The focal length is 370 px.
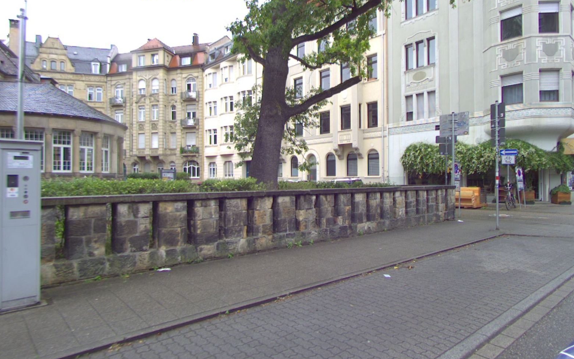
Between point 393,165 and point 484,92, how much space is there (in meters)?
7.60

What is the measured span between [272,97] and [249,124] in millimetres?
1801

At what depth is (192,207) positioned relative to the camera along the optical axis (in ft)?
19.7

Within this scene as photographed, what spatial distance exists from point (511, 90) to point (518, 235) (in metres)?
15.4

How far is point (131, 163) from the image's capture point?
52.0 meters

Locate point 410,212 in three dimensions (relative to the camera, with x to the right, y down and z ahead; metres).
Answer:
(3.45, 0.88, 10.37)

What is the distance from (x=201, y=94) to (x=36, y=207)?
46667 mm

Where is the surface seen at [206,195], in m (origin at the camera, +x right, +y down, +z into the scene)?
(-1.32, 0.25, 5.99)

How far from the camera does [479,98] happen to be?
75.4 ft

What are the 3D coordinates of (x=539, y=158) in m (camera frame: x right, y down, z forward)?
(13.59, -1.11, 20.12)

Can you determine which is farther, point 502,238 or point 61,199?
point 502,238

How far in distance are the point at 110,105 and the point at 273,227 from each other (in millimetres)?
53242

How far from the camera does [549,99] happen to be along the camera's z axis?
67.3 ft

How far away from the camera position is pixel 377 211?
9261mm

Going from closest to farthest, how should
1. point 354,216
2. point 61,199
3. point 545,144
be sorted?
1. point 61,199
2. point 354,216
3. point 545,144

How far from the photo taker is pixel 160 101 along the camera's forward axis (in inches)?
1934

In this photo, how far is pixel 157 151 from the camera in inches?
1945

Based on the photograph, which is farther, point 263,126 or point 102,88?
point 102,88

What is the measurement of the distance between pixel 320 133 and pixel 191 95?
24.2 meters

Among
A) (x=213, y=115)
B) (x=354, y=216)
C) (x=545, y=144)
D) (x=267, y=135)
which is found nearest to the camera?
(x=354, y=216)

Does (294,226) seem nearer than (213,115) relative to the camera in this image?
Yes

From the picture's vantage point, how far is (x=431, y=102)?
25.6m

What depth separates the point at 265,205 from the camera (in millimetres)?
6870
